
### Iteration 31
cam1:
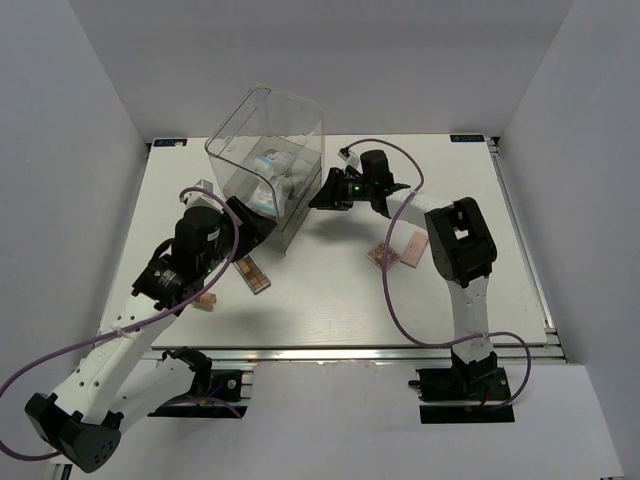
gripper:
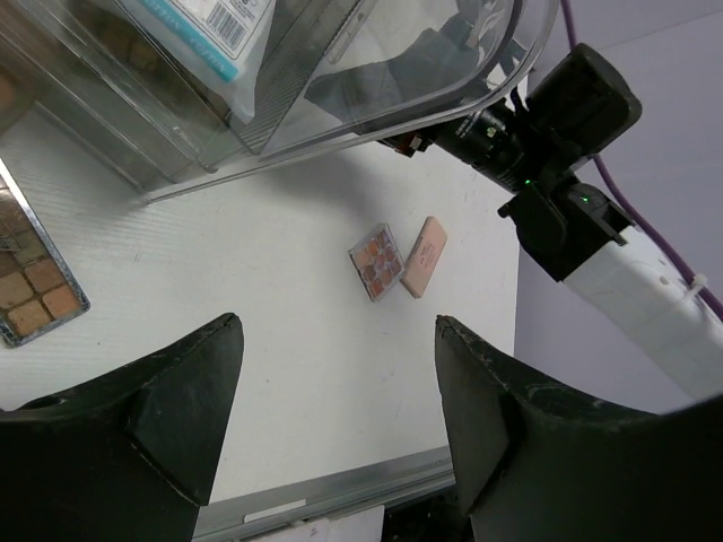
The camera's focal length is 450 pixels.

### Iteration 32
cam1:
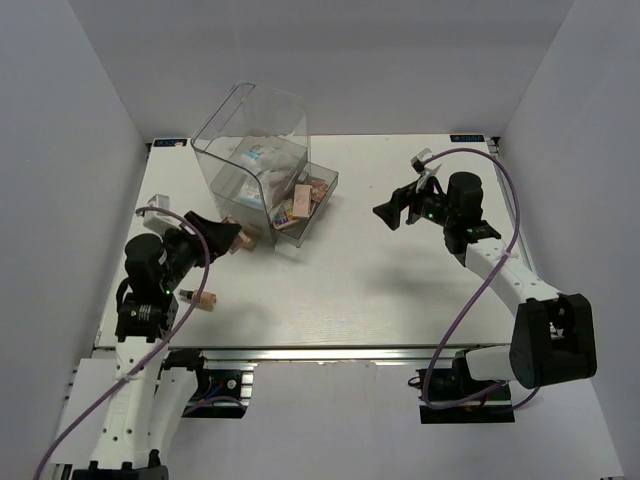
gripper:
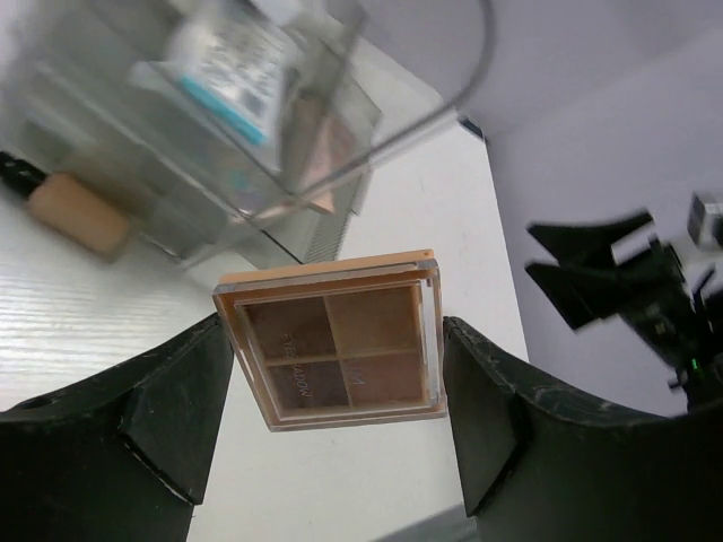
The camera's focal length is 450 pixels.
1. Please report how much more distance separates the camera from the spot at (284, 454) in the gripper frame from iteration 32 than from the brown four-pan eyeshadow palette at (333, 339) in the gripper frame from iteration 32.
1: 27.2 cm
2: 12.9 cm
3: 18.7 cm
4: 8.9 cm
1
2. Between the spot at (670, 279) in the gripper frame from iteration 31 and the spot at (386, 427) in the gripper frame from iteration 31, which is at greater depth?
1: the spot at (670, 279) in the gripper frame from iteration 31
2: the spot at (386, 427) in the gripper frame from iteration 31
2
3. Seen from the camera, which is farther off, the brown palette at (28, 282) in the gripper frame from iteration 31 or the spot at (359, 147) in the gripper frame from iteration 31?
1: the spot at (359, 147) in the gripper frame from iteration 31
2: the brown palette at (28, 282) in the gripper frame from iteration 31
1
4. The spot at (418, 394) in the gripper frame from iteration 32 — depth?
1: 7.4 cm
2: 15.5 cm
2
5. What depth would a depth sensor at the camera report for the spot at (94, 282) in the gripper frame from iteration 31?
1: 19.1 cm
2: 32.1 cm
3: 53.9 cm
2
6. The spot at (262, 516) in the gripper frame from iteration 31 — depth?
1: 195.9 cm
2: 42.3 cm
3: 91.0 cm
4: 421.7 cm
2
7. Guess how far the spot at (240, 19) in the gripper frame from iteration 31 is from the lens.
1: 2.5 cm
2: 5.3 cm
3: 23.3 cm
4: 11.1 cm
3
